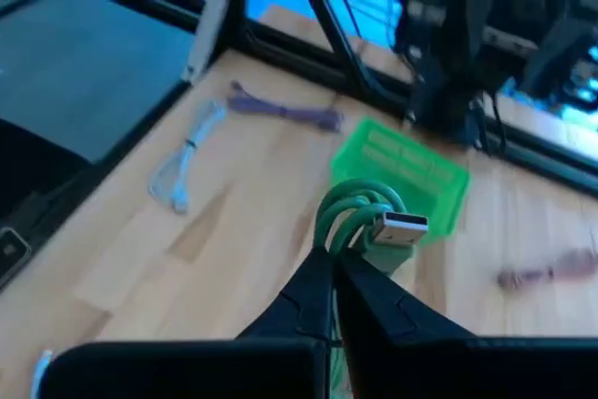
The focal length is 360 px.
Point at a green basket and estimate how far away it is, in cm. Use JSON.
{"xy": [380, 155], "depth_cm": 48.3}
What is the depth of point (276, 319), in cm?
6.3
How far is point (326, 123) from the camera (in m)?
0.514
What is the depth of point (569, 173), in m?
0.562
